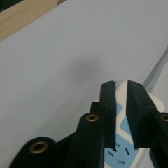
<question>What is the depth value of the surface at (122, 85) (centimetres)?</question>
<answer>21.3 centimetres</answer>
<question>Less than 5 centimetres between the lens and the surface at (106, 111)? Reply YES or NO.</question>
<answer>NO</answer>
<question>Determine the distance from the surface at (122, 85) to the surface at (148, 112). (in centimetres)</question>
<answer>14.2 centimetres</answer>
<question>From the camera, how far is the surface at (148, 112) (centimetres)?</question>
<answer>7.4 centimetres</answer>
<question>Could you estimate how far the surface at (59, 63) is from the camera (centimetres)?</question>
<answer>27.3 centimetres</answer>
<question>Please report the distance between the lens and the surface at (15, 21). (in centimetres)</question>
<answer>35.4 centimetres</answer>
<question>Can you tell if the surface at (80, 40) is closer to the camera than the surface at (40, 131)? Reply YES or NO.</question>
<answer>NO</answer>
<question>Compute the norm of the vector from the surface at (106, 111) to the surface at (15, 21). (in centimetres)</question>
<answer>35.1 centimetres</answer>
